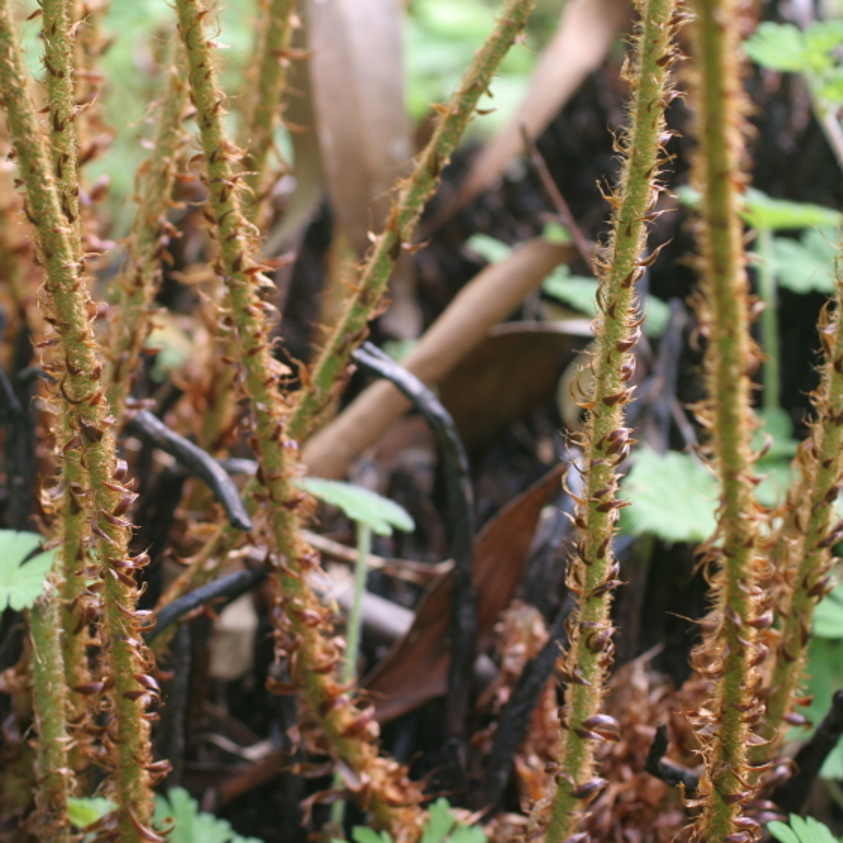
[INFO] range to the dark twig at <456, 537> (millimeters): 372
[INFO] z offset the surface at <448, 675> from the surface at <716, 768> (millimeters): 92
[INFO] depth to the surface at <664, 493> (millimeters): 400
